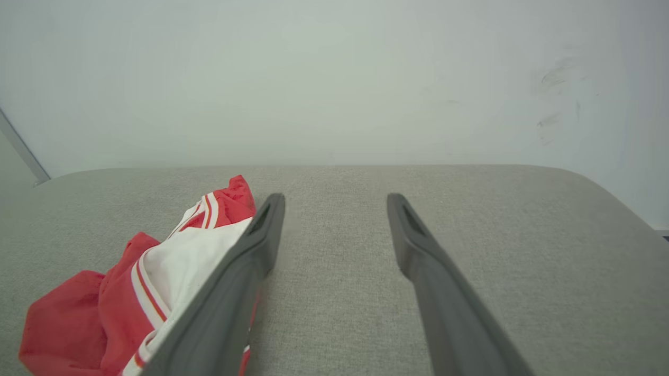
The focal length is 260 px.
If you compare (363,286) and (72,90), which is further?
(72,90)

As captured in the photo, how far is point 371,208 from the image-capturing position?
0.345m

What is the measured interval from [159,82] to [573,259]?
81.5cm

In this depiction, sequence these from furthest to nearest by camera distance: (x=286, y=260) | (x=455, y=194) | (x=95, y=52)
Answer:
(x=95, y=52)
(x=455, y=194)
(x=286, y=260)

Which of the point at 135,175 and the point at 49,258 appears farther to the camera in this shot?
the point at 135,175

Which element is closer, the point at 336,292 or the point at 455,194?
the point at 336,292

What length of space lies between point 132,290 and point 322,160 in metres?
0.491

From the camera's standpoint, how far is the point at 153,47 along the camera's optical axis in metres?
0.556

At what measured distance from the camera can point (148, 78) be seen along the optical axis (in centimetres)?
59.7

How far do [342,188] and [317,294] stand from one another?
182 millimetres

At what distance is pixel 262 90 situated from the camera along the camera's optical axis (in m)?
0.576

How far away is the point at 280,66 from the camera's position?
544 millimetres

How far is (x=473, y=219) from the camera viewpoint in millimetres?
316

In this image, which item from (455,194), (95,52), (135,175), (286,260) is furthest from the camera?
(95,52)

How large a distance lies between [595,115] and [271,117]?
0.697 metres

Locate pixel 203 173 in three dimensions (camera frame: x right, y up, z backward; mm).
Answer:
(-248, 27, -484)

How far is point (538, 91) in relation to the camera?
19.82 inches

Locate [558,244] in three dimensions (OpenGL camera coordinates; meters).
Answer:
(0.248, -0.062, -0.278)

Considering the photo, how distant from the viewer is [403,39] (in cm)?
49.0

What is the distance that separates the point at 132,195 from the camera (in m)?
0.424

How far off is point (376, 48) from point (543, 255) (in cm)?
44.2

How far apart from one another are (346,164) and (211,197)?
37.7cm

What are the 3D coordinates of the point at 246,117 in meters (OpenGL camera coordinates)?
(-0.211, 0.171, -0.617)
